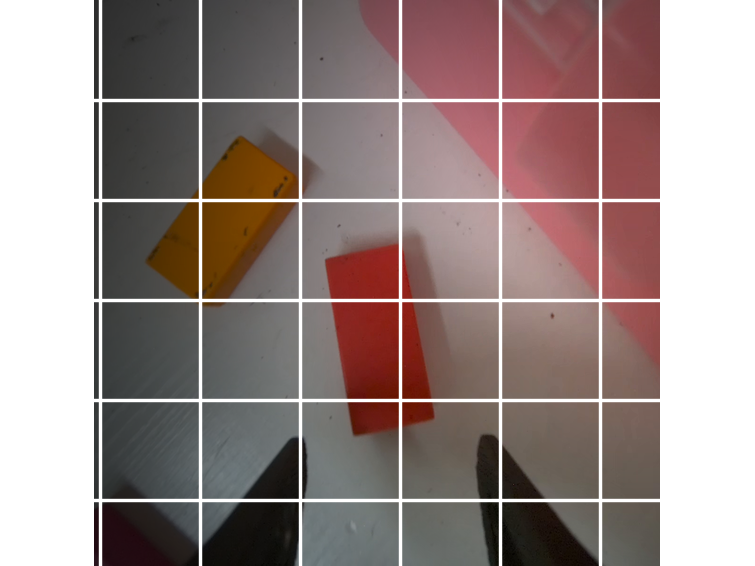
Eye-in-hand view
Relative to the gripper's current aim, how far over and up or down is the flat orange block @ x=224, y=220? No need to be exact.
left by 6 cm / up by 5 cm
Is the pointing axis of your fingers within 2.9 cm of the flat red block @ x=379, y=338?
yes
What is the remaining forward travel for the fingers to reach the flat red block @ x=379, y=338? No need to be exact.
about 3 cm
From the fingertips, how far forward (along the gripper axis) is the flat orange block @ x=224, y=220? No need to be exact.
about 6 cm
